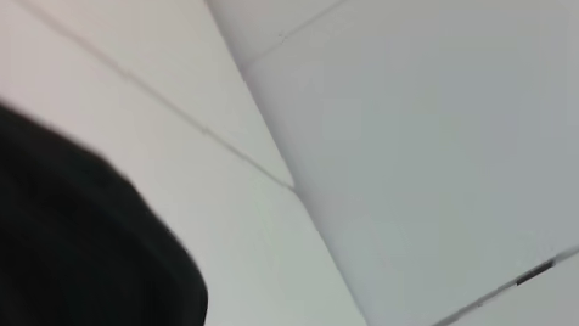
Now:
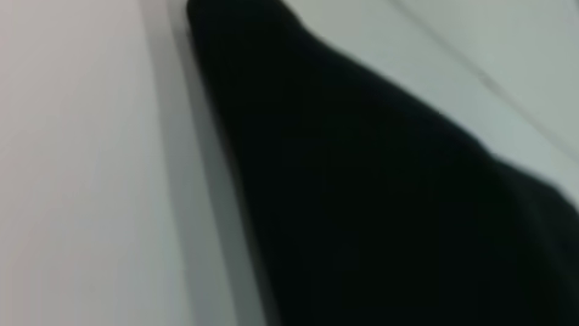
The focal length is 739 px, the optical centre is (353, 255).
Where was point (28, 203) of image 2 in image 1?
out of view
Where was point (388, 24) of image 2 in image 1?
out of view
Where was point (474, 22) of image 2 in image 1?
out of view
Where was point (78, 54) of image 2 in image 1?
out of view
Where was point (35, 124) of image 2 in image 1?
out of view
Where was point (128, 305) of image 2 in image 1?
out of view
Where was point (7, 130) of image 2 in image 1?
out of view
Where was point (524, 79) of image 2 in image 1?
out of view
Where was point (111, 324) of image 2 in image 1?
out of view
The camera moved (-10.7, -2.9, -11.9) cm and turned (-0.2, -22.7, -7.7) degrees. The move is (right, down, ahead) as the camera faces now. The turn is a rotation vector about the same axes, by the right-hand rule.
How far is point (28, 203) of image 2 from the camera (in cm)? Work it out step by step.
In image 1: out of view, so can't triangulate
Depth ≈ 17.0 cm
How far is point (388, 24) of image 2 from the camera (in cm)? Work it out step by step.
In image 1: out of view, so can't triangulate
Depth ≈ 40.7 cm
